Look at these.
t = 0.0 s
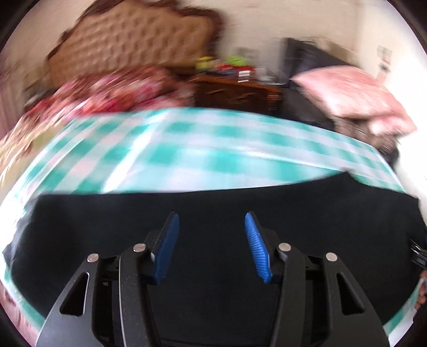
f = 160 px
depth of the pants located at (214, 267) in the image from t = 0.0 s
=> 15.5 centimetres
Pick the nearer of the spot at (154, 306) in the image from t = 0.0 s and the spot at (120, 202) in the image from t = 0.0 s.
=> the spot at (154, 306) in the image from t = 0.0 s
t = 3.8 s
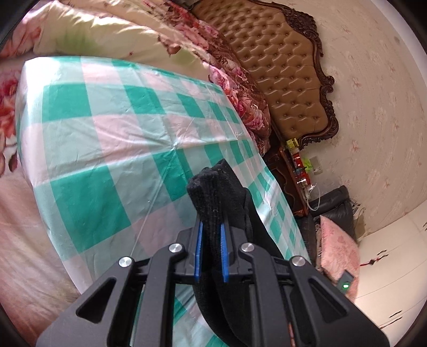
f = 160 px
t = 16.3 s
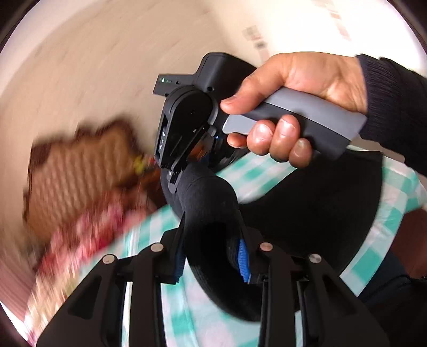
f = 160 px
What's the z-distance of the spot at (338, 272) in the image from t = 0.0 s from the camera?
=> 4.7 centimetres
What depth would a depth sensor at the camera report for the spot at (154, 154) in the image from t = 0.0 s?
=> 29.6 centimetres
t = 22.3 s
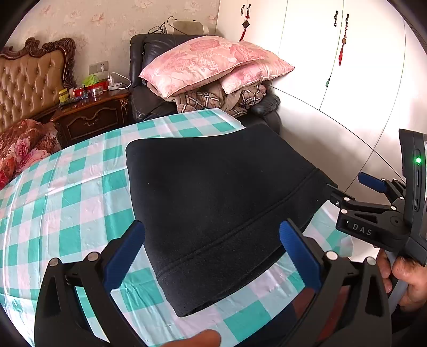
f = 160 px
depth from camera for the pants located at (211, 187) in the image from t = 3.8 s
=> 10.8 centimetres
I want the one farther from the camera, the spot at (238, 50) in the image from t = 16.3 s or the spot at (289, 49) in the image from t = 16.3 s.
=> the spot at (238, 50) in the image from t = 16.3 s
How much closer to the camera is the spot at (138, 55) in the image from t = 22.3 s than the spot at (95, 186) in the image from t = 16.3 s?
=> 50.1 centimetres
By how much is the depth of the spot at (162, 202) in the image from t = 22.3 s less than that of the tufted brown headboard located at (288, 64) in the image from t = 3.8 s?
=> 93.4 centimetres
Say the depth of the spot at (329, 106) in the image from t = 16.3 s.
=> 8.9 centimetres
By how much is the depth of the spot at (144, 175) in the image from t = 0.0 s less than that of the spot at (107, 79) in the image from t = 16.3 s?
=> 88.2 centimetres
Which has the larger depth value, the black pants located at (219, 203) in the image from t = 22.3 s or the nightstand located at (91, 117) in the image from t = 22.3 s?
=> the nightstand
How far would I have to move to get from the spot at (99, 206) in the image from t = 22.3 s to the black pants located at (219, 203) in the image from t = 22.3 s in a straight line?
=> 22.8 centimetres
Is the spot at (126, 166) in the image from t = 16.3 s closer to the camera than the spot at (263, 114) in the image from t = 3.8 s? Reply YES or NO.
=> NO
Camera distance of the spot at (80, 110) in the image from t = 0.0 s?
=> 52.8 centimetres
